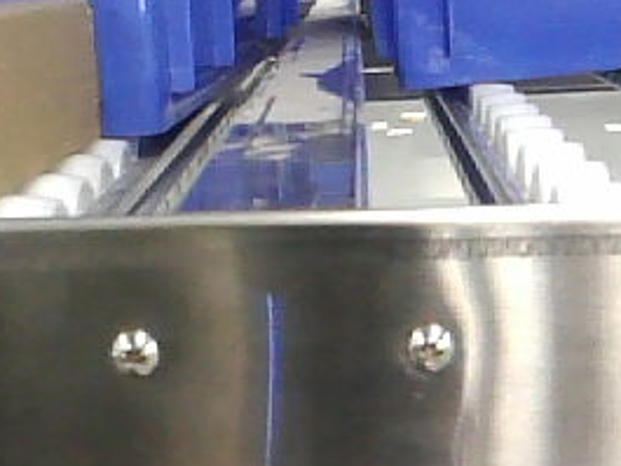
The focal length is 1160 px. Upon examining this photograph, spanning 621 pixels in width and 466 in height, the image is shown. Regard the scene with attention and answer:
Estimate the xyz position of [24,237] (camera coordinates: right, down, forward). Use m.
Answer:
(-0.053, 0.001, 0.215)

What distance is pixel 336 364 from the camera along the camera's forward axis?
219 millimetres

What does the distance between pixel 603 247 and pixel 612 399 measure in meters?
0.030

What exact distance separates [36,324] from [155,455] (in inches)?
1.35

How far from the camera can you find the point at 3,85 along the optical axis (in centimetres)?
34.6

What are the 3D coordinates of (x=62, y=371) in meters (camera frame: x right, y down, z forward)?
(-0.048, 0.027, 0.221)

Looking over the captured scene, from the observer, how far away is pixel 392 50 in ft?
2.063

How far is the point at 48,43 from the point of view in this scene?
0.401 meters

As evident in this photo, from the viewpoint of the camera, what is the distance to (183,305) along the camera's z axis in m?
0.218

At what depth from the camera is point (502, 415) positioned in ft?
0.723

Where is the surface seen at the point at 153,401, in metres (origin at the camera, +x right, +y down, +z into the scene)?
(-0.030, 0.033, 0.221)

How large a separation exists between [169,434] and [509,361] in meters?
0.067

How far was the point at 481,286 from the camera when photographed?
21.6cm

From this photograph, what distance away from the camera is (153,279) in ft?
0.712

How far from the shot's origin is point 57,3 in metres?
0.427
